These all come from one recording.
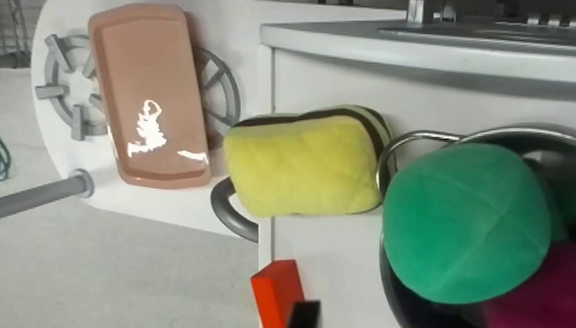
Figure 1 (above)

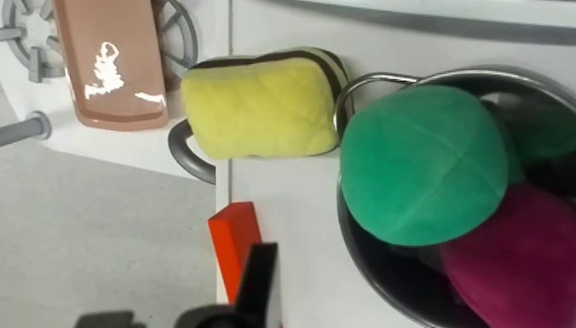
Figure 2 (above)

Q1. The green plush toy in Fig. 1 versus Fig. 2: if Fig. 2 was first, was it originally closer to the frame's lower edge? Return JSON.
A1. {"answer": "no"}

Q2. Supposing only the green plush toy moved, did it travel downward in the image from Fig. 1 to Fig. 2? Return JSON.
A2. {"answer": "no"}

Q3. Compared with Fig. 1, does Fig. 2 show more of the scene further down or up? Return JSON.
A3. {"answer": "down"}

